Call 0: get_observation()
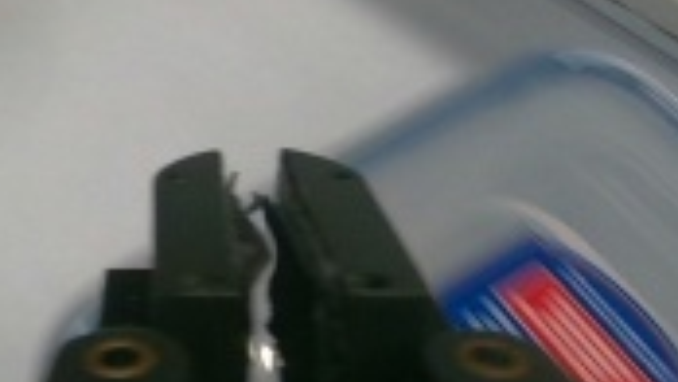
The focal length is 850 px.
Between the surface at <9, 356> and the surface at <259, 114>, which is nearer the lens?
the surface at <9, 356>
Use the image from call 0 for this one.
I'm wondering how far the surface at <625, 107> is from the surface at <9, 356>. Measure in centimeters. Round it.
about 16 centimetres
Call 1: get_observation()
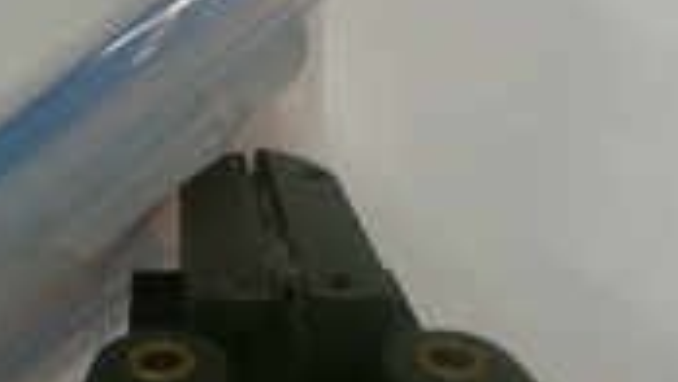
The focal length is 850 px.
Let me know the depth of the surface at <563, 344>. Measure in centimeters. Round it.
about 14 centimetres
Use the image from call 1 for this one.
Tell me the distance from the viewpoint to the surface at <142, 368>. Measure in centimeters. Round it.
about 7 centimetres
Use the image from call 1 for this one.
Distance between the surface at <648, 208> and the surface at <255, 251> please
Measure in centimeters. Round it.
about 8 centimetres
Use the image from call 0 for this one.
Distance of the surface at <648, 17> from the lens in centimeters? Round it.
about 23 centimetres
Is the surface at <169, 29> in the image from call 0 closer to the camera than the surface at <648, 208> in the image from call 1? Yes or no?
no
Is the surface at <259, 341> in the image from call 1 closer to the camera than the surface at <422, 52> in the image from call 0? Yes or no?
yes
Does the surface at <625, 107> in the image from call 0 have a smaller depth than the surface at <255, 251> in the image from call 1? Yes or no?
no
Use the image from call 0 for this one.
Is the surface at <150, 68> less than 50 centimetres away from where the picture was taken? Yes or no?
yes
